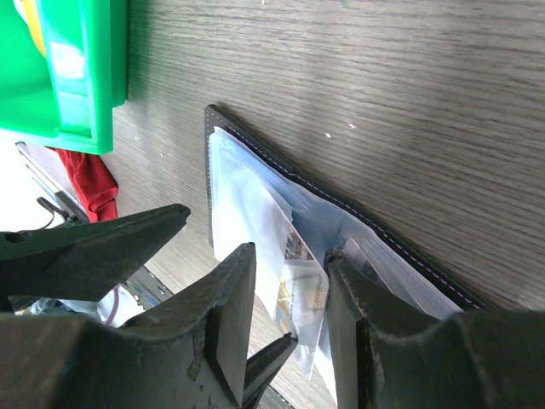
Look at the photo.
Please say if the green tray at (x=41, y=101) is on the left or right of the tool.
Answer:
Left.
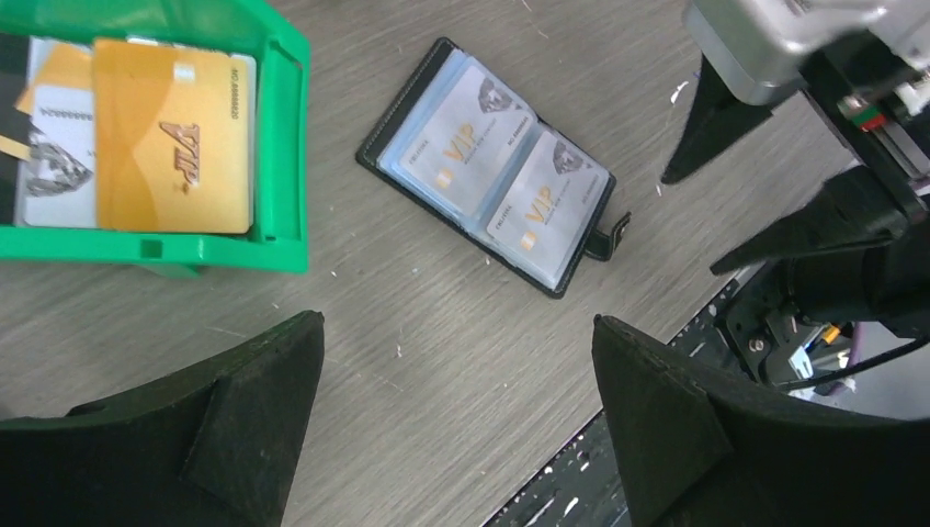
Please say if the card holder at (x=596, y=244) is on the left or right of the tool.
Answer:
Right.
